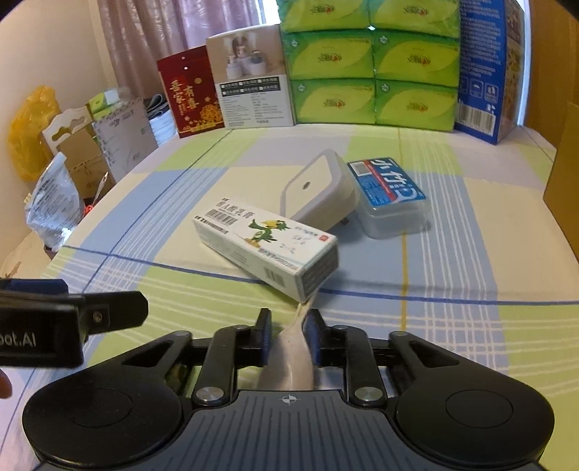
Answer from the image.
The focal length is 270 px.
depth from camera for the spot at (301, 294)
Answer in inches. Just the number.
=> 6.1
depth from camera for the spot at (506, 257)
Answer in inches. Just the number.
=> 6.8
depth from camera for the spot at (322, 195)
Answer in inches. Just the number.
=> 7.2
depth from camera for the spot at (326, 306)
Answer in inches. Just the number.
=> 6.9
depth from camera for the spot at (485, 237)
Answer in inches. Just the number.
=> 7.6
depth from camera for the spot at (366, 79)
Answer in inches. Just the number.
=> 13.1
